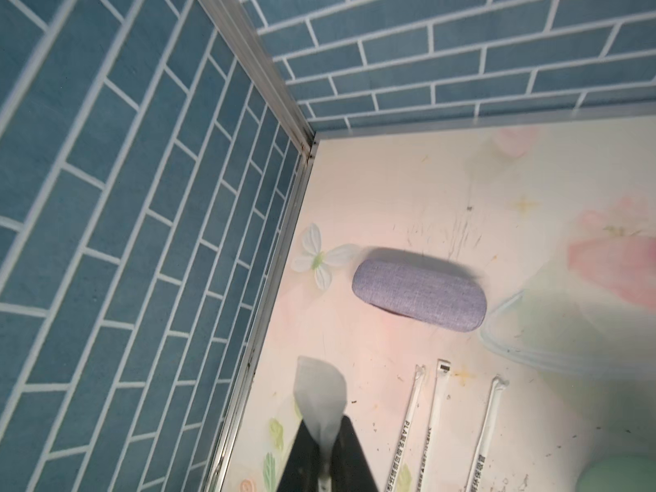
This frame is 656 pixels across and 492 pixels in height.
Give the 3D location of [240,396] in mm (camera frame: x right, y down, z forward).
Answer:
(-138, 223, 422)

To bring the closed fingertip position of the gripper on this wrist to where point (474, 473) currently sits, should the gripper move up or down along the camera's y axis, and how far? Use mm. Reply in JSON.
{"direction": "down", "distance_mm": 173}

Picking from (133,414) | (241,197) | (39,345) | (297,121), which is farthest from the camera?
(297,121)

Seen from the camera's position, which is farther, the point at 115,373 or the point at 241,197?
the point at 241,197

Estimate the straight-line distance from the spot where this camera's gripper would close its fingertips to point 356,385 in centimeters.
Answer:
29.7

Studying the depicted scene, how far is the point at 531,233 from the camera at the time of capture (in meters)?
0.351

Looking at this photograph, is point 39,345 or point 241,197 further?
point 241,197

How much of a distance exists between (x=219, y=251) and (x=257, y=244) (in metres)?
0.085

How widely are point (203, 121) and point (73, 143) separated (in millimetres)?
155

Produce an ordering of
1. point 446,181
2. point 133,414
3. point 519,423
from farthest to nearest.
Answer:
point 446,181 > point 133,414 > point 519,423

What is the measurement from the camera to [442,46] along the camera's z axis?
369 mm

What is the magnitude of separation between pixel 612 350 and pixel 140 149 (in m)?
0.542

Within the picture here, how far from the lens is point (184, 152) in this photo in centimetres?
35.9

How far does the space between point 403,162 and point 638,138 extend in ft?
0.902

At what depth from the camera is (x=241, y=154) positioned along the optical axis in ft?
1.462

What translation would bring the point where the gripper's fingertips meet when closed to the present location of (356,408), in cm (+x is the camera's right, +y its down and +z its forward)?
(3.9, 14.4, 25.9)

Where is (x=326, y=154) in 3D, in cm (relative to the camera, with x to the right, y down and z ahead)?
(-0.4, -15.7, 52.5)

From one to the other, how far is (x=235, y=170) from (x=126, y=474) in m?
0.408

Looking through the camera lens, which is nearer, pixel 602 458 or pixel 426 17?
pixel 602 458

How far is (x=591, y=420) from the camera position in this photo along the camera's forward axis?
269 mm

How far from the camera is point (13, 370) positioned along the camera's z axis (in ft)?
0.756

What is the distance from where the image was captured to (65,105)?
0.823 ft

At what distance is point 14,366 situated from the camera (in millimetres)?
231

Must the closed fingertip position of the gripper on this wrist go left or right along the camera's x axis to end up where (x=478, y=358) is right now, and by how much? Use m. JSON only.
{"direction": "right", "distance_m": 0.180}

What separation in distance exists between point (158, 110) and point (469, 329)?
17.04 inches

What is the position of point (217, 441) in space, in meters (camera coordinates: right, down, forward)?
(-0.190, 0.315, 0.453)

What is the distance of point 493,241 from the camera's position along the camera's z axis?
36.3 cm
